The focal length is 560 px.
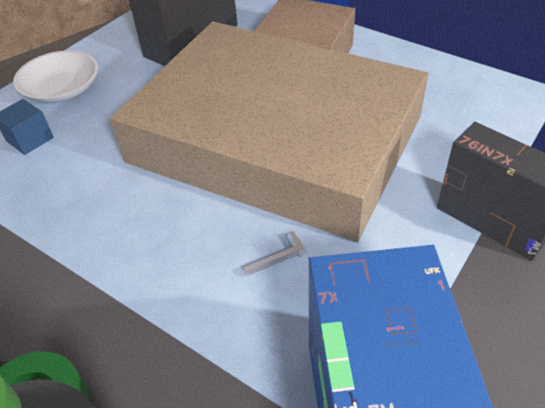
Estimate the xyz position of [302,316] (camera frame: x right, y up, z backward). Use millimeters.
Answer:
(20, -75, -372)

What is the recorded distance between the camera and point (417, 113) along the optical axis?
480 millimetres

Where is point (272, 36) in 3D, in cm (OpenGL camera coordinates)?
(0.0, 15.4, -51.5)

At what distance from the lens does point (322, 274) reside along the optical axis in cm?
27.8

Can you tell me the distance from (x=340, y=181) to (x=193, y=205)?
12.4 centimetres

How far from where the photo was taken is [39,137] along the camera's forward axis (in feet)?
1.624

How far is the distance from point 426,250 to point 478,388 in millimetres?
74

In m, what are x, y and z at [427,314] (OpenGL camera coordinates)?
(0.072, -0.052, -0.260)

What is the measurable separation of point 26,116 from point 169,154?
137 mm

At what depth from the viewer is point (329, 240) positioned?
1.358ft

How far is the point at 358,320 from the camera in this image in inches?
10.23

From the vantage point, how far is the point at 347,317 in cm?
26.1

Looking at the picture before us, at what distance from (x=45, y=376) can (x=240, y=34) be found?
1.090 feet

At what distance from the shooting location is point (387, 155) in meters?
0.408

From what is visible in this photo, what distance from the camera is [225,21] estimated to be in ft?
1.972

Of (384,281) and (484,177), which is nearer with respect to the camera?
(384,281)

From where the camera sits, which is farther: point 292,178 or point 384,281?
point 292,178

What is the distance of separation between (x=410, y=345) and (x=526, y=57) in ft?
6.863

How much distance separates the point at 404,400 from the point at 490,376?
131 millimetres

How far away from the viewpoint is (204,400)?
33.7 centimetres
